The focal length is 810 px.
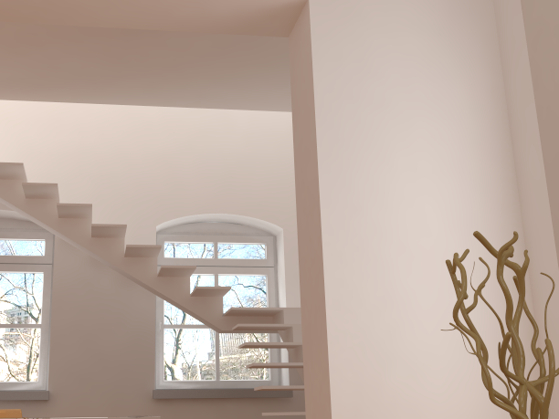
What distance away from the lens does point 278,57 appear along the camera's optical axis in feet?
20.5

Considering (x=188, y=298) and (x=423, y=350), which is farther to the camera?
(x=188, y=298)

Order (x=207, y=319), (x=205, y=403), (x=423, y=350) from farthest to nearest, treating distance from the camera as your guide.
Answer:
(x=205, y=403) > (x=207, y=319) > (x=423, y=350)

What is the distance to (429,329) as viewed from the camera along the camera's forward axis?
166 inches

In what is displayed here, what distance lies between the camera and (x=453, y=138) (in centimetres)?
454

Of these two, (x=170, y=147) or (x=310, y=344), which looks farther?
(x=170, y=147)

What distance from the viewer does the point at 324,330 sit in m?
4.14

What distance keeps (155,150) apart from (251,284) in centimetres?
271

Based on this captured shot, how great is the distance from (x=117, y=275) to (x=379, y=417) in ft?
14.3

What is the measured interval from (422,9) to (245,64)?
6.41ft

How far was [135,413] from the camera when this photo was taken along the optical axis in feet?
24.9

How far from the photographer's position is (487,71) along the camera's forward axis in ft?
15.4

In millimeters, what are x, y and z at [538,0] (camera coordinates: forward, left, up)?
(2204, -691, 561)

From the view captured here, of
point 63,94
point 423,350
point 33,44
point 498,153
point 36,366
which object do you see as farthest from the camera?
point 36,366

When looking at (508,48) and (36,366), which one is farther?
(36,366)

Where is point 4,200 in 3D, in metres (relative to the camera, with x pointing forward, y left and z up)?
(7.16, 2.49, 0.08)

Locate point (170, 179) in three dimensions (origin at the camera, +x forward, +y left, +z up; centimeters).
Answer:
(822, 112, 31)

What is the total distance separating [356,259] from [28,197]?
13.0ft

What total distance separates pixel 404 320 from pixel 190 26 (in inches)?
84.0

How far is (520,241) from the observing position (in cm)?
446

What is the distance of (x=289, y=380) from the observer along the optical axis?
7978mm

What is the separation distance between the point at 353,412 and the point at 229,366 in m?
6.10

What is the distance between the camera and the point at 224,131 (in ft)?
27.8
